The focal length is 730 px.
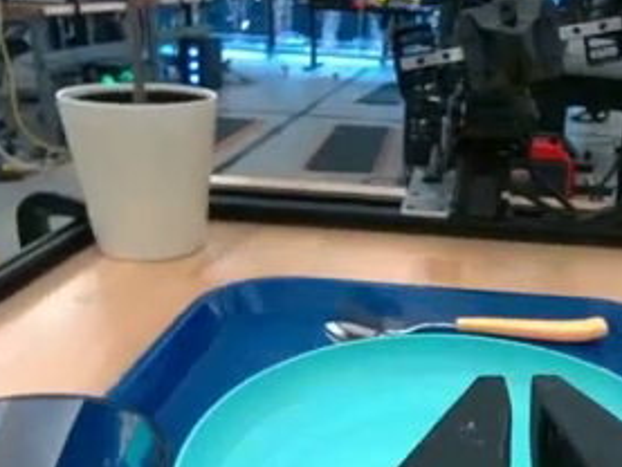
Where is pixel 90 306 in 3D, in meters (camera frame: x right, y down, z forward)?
(-0.162, 0.056, 0.583)

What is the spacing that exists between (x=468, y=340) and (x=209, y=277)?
0.272 m

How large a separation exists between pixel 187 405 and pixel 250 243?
11.50 inches

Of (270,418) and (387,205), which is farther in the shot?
(387,205)

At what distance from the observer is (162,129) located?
0.633m

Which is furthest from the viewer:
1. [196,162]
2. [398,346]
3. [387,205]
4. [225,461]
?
[387,205]

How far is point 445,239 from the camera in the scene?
0.741 metres

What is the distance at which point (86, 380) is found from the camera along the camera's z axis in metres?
0.476

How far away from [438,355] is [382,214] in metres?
0.335

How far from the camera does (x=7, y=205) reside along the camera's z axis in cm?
378.1

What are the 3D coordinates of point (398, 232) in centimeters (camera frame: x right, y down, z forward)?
(9.2, -0.1, 75.5)

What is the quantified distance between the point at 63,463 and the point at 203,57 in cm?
552.2

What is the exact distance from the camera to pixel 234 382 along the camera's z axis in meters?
0.468

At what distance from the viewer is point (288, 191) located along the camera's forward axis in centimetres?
83.1

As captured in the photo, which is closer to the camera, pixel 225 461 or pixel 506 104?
pixel 225 461

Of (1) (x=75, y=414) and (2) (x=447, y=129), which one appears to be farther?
(2) (x=447, y=129)

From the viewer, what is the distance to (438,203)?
775 millimetres

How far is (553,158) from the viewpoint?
2.424 ft

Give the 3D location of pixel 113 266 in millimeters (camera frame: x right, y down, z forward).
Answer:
(-164, 29, 658)

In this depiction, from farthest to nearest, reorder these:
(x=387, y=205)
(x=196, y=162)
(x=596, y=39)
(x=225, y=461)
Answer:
(x=387, y=205) → (x=196, y=162) → (x=596, y=39) → (x=225, y=461)

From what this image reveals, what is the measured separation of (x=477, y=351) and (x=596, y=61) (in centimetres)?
27.8

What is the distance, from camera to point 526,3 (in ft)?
1.769

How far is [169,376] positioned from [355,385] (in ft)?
0.383
